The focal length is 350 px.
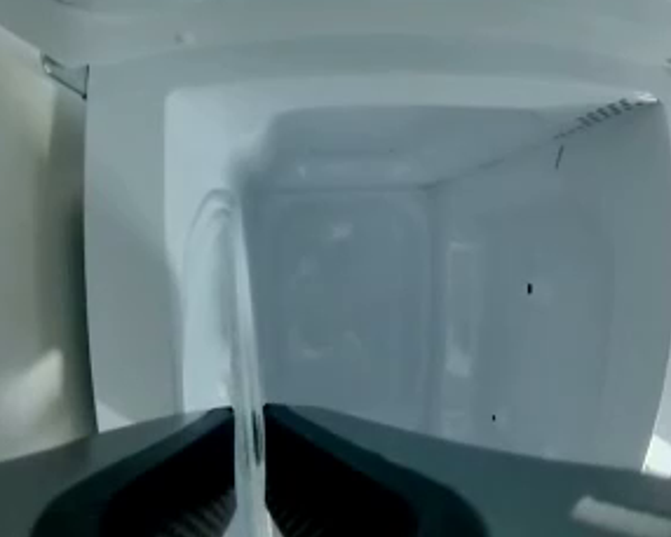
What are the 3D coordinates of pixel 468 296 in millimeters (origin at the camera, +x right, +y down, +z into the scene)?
(118, 25, 316)

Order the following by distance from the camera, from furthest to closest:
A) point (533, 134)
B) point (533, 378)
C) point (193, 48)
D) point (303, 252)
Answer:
point (303, 252)
point (533, 378)
point (533, 134)
point (193, 48)

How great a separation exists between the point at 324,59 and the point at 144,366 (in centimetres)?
10.5

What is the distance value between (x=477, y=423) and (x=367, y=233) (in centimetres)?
20.3

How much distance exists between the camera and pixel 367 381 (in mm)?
376

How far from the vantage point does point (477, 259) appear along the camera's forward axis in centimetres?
29.5

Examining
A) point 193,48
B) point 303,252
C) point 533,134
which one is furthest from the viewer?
point 303,252

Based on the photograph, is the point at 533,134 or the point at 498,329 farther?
the point at 498,329

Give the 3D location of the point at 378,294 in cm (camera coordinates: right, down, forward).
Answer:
(4.5, 2.6, 36.8)

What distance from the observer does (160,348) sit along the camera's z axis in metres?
0.095

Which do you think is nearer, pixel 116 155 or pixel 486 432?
pixel 116 155

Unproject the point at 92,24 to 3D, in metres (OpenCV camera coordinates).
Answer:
(-0.055, -0.059, 0.060)

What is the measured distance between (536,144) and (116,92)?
20.0 centimetres

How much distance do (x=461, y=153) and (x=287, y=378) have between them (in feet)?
0.885

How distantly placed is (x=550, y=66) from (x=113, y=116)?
0.134 meters

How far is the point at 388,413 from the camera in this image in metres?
0.378

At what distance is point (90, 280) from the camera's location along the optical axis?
89 mm

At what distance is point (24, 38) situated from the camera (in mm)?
55

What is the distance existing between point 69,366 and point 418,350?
329 mm

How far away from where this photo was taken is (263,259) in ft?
1.138

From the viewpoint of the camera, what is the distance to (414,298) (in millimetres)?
369

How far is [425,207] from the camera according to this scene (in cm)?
35.8

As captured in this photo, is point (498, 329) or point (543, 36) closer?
point (543, 36)
